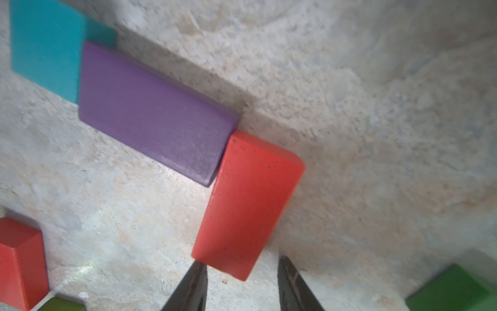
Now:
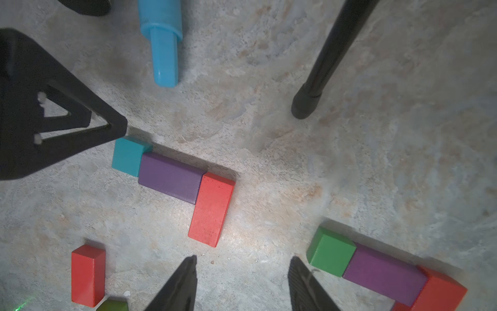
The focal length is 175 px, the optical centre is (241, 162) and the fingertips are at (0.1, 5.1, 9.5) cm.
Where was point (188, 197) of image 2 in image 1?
[194, 170]
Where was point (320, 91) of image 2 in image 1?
out of view
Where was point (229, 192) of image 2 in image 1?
[290, 180]
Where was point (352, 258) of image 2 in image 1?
out of view
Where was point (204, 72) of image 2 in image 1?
out of view
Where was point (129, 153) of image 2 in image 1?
[53, 37]
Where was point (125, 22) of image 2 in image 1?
out of view
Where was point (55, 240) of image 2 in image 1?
out of view
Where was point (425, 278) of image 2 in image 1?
out of view
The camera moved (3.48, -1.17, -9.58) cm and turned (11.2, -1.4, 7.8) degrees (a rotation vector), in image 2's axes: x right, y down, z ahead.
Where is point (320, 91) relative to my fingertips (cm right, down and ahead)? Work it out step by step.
In image 1: out of view, so can't triangulate
Depth by eye ~ 12.2 cm
Right of the camera ~ 5.5 cm
Down from the camera ~ -4.7 cm
Offset = (right, down, depth) - fingertips = (5.5, -4.7, 12.2) - (0.1, 5.1, 9.5) = (5.4, -9.8, 2.7) cm
Between the fingers? no
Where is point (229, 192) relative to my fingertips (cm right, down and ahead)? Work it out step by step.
In image 1: (290, 180)
Lens distortion: small
With the camera's turn undone = (290, 180) rotated by (-11.2, 1.4, -7.8) degrees = (301, 208)
Shift in x = 301 - 229 = 72 px
Pixels from centre = 301 - 241 = 60 px
Depth = (focal length * move right - pixels from centre * move ahead) / shift = (175 * 3.48 - 60 * (-9.58)) / 72 = (609 - (-574.8)) / 72 = 1183.8 / 72 = 16.4 cm
Right of the camera ~ -1.1 cm
Down from the camera ~ 2.6 cm
Offset = (right, down, depth) - fingertips = (-1.1, 2.6, 16.4) - (0.1, 5.1, 9.5) = (-1.2, -2.5, 6.9) cm
Between the fingers? no
